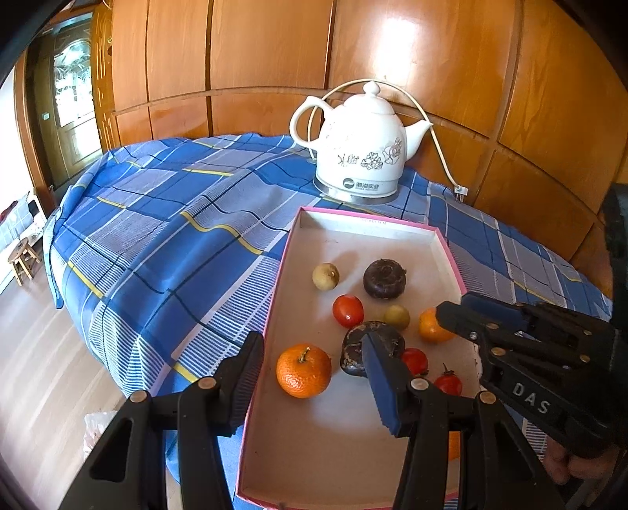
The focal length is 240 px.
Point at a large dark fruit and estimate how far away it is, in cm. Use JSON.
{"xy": [384, 277], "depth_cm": 22.6}
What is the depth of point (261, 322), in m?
0.208
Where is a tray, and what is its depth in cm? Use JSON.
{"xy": [324, 452], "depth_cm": 13.6}
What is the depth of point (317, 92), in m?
0.451
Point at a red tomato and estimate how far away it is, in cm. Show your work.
Pixel: (347, 308)
Endpoints: (334, 317), (361, 303)
Apparent size = √((361 - 334)² + (317 - 303)²) = 30 px
True size ≈ 2.6 cm
Distance = focal length × true size / apparent size = 240 × 2.6 / 30 = 20.8 cm
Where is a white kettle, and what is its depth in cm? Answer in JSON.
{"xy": [363, 146], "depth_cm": 30.8}
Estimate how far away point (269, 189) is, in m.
0.375
